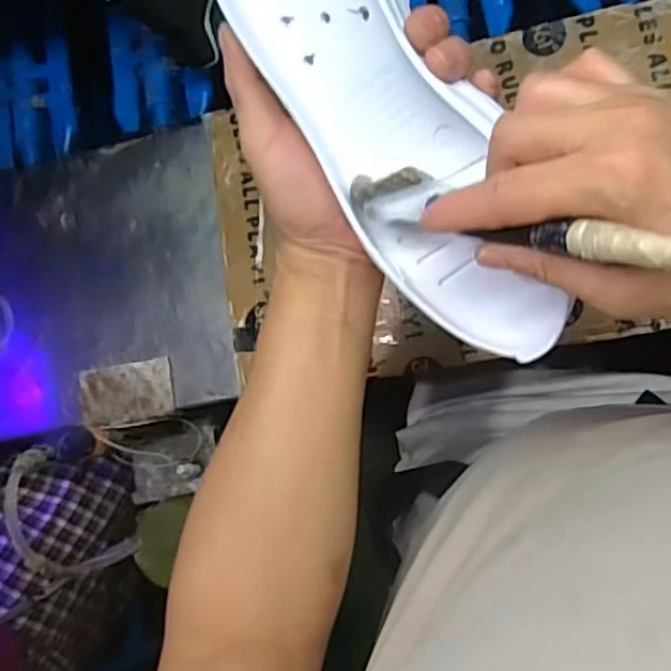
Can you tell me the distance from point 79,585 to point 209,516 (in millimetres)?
517

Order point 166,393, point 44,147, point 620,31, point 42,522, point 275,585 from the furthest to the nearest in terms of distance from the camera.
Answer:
point 42,522
point 44,147
point 166,393
point 620,31
point 275,585

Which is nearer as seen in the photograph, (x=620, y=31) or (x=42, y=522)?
(x=620, y=31)

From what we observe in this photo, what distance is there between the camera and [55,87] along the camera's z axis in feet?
2.344

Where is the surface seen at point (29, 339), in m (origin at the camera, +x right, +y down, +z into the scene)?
(-0.267, 0.002, 0.663)

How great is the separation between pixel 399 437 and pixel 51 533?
1.422 feet

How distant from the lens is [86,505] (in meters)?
0.837

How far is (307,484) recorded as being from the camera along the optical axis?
1.273 feet

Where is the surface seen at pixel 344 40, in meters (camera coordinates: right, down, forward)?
(0.006, -0.146, 0.339)

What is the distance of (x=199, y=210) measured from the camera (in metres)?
0.613

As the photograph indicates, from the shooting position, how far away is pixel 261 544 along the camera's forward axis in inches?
14.92

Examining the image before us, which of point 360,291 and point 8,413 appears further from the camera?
point 8,413

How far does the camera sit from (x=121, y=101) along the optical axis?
2.252 feet

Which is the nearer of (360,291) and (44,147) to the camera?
(360,291)

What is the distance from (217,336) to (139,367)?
0.075 m

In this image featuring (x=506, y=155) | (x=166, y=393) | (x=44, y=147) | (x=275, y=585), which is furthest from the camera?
(x=44, y=147)

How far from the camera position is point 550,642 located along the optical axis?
21.1 centimetres

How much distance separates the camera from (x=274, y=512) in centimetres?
38.2

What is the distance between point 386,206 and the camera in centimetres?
33.8

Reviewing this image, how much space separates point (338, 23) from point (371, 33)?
0.74 inches

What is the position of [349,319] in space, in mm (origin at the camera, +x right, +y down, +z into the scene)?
(10, -10, 393)

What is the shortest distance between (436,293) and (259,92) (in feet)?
0.445

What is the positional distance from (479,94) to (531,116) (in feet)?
0.221
